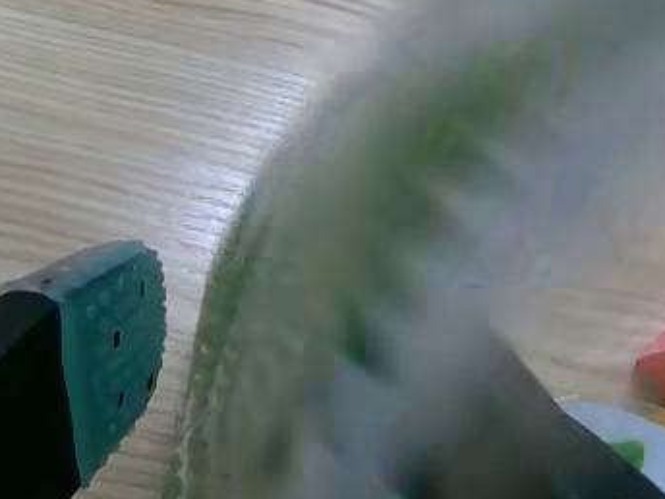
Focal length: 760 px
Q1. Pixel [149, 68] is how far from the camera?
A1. around 203 mm

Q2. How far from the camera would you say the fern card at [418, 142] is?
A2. around 191 mm

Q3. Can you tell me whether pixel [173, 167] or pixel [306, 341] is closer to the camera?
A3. pixel [306, 341]

